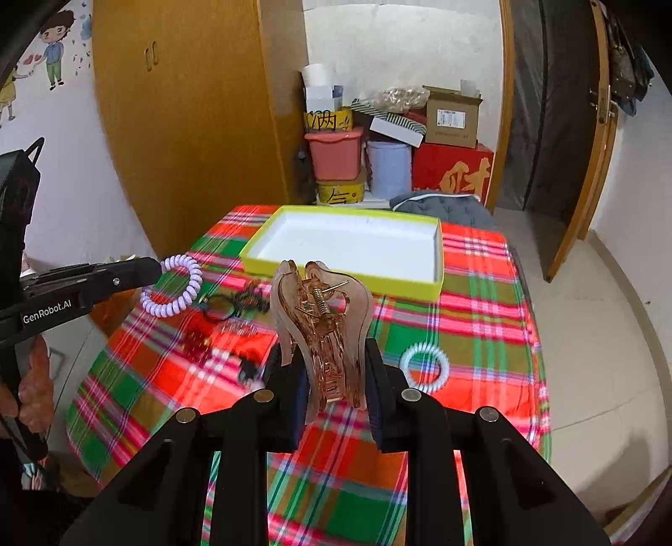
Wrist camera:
Let me know whether the point at (392,337) is farther from the camera than 200 mm. Yes or no? Answer: yes
Which is nearer to us in this shot, the pale coil at (424,366) or the point at (329,361)? Answer: point at (329,361)
So how far away from us is the empty yellow-rimmed tray at (350,245) in this picture in mm? Answer: 401
how much farther is the point at (391,192) compared to the point at (160,329)
In mm, please. Answer: 755
What is the direct line distance between the pale coil at (424,366) and the point at (391,192) in mm? Answer: 956
Next, the distance between the point at (160,329) and the empty yellow-rimmed tray at (350,245). In mm, please. Answer: 316
In terms of depth, which comes first from the camera: the point at (452,261) or the point at (206,234)? Answer: point at (452,261)
At what distance from the camera does the point at (369,172) appear in mm? Answer: 1057
